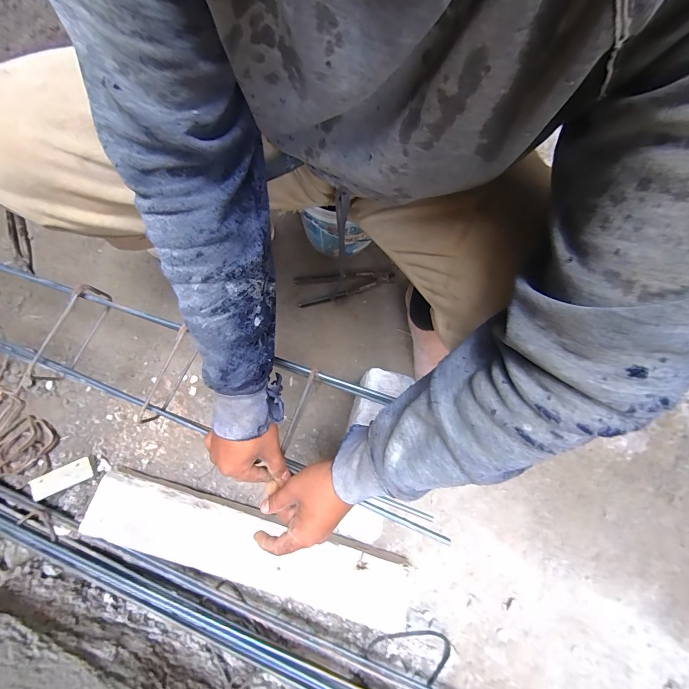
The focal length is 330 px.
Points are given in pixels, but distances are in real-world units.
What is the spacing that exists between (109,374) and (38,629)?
41.0 centimetres

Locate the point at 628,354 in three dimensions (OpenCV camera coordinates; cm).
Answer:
(15.2, 0.5, 17.8)

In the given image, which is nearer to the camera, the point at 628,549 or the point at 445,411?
the point at 445,411

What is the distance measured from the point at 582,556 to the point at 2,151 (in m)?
1.022

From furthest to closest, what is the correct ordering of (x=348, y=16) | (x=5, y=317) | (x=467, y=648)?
(x=5, y=317) → (x=467, y=648) → (x=348, y=16)

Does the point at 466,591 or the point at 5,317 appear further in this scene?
the point at 5,317

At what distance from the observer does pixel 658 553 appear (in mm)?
634

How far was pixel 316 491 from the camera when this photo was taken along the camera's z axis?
0.343m

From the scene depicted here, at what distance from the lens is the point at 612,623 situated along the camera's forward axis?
24.03 inches

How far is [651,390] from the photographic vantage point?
0.187 metres

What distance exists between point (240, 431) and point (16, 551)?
61.1cm

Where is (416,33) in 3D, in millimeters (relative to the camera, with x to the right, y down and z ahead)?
(38, -164, 175)

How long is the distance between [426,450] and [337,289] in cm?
50.6

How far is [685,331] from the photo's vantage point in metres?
0.160

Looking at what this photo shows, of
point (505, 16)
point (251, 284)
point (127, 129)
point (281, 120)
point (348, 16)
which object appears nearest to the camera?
point (505, 16)

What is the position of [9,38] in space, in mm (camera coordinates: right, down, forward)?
(-811, -741, 802)

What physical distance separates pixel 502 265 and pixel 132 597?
78.4 cm

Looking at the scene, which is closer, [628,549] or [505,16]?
[505,16]

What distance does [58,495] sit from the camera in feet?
2.082

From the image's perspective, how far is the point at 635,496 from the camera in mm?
657

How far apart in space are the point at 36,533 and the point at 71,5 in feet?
2.496

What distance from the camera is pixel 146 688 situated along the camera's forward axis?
46.4 centimetres

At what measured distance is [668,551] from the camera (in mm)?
633
